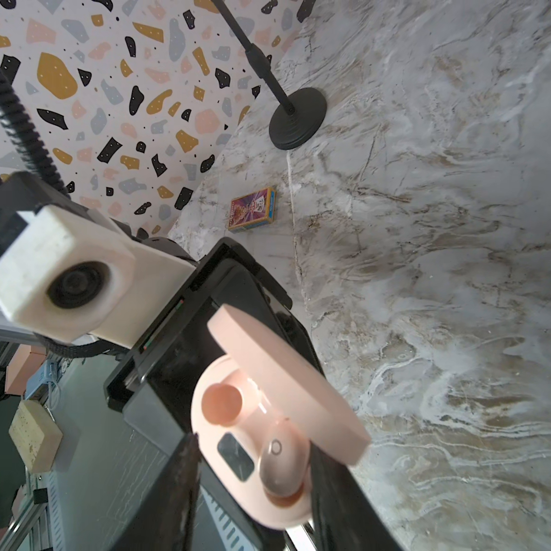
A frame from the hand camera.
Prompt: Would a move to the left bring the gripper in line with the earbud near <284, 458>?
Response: No.

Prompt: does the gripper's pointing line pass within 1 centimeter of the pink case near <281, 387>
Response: No.

